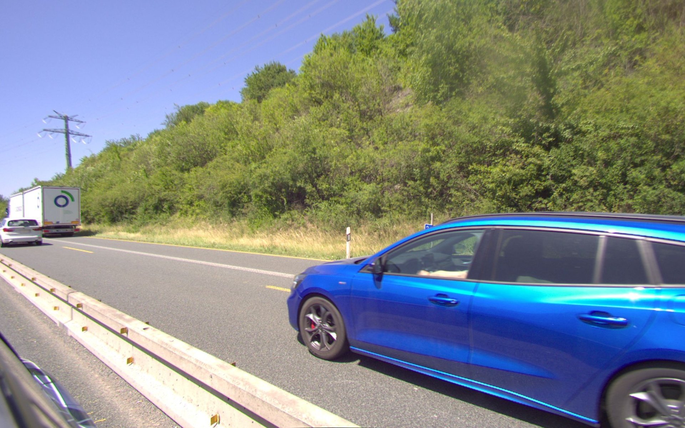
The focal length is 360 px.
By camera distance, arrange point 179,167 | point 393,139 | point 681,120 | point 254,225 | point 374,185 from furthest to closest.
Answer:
1. point 179,167
2. point 254,225
3. point 393,139
4. point 374,185
5. point 681,120

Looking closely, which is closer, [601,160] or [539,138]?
[601,160]

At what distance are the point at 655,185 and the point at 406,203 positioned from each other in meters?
7.47

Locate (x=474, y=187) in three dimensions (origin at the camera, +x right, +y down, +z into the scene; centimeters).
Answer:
(488, -87, 1263)

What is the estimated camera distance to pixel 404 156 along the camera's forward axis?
15.0 m

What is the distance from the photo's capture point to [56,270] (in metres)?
10.7

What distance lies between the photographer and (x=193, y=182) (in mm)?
26877

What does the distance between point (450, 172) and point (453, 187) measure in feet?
1.88

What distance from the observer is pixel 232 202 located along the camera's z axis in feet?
70.6

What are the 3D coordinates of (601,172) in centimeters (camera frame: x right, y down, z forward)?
(737, -111, 992)

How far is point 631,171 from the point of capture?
960 centimetres

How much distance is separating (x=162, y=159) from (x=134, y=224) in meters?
6.24

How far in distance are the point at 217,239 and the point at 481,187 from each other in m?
14.0

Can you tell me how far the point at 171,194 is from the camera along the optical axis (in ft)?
91.7

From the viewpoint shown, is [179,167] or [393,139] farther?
[179,167]

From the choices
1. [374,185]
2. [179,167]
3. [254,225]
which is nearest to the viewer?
[374,185]

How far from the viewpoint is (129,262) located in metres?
12.4

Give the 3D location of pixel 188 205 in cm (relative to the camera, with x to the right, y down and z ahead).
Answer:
(-1117, -53, 2678)

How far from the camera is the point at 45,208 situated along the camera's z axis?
26.5 m

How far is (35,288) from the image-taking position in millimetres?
6281

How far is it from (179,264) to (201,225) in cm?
1287

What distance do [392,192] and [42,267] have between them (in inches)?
512

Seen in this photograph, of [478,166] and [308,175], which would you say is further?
[308,175]
